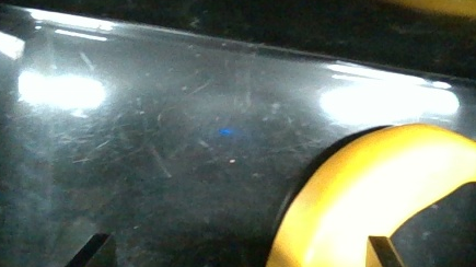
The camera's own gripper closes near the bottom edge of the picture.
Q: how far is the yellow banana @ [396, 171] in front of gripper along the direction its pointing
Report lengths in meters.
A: 0.013m.
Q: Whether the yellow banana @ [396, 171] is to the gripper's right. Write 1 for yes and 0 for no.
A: 1
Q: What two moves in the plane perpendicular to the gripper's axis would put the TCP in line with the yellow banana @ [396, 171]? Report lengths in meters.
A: 0.063m right; 0.032m up.
